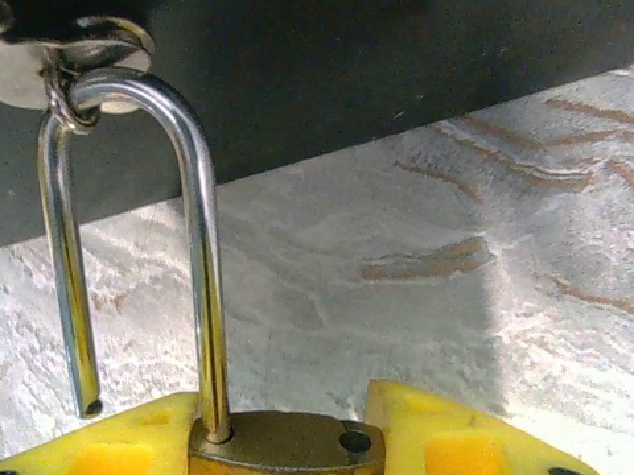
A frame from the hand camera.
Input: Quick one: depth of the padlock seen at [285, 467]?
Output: Looks like 69 millimetres.
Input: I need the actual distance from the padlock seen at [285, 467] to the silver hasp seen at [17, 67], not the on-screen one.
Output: Estimated: 60 millimetres.
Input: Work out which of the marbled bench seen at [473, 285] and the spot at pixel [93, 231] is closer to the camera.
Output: the marbled bench seen at [473, 285]
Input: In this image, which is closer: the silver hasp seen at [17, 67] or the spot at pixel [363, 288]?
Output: That would be the silver hasp seen at [17, 67].
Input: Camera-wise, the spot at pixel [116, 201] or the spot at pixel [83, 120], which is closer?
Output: Should be the spot at pixel [83, 120].
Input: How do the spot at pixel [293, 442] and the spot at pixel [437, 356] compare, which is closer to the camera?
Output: The closer one is the spot at pixel [293, 442].
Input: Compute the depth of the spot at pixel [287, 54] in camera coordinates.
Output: Around 71 millimetres.
